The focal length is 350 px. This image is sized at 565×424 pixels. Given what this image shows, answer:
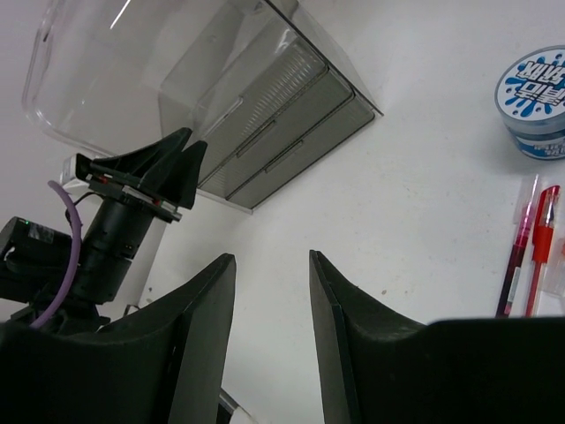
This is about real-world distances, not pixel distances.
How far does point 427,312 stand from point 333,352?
290 millimetres

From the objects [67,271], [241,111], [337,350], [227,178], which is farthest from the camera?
[227,178]

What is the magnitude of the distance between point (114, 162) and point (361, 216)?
288mm

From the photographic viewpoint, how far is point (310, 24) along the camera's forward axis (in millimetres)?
435

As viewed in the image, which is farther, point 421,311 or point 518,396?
point 421,311

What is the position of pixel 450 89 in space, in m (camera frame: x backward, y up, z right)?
(-0.384, 0.138, 0.185)

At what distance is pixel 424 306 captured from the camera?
334mm

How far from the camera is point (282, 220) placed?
507 mm

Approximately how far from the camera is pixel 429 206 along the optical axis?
360mm

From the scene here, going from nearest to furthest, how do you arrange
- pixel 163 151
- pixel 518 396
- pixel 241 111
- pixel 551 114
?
pixel 518 396
pixel 551 114
pixel 163 151
pixel 241 111

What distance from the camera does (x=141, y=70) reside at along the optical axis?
1.632 ft

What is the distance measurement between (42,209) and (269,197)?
422mm

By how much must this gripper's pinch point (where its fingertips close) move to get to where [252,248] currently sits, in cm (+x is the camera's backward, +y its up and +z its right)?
(-38.3, -3.3, -4.4)

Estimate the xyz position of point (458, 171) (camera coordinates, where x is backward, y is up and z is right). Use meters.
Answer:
(-0.350, 0.043, 0.176)

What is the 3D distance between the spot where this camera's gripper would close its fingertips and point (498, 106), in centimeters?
23.9

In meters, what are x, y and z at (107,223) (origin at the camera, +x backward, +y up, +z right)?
(-0.361, -0.009, -0.184)

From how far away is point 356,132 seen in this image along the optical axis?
0.46 meters

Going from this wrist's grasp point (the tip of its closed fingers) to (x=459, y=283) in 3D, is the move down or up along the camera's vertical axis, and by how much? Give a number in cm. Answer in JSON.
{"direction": "down", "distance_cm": 4.4}

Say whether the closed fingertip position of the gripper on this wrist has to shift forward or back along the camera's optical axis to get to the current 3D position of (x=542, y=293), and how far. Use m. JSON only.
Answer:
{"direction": "forward", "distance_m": 0.123}

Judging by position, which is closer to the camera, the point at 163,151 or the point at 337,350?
the point at 337,350

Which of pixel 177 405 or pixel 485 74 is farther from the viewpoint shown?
pixel 485 74

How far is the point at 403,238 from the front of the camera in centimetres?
37.1

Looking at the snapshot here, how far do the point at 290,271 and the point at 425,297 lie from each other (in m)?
0.18

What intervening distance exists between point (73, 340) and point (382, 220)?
14.89 inches

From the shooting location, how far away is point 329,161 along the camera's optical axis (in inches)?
18.72

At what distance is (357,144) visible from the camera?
0.45 meters

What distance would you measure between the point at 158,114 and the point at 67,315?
299 mm
